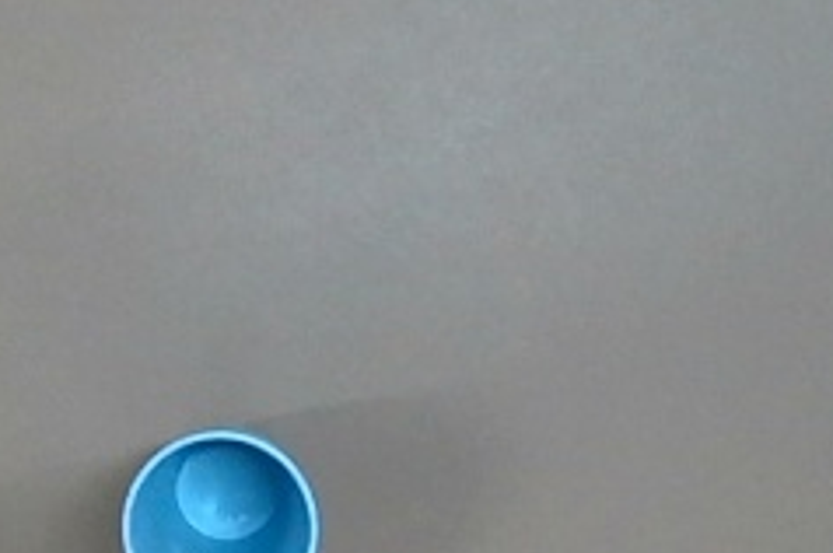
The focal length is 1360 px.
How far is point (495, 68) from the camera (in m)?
0.619
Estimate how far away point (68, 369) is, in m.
0.636
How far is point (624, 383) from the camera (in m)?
0.632
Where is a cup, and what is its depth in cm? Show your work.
Pixel: (218, 516)
Edge pixels: (124, 528), (320, 528)
Apparent size = 320 - 124 = 196 px
Physical size ≈ 8.5 cm
Distance from the camera = focal length × physical size / apparent size = 1360 × 8.5 / 196 = 59.0 cm
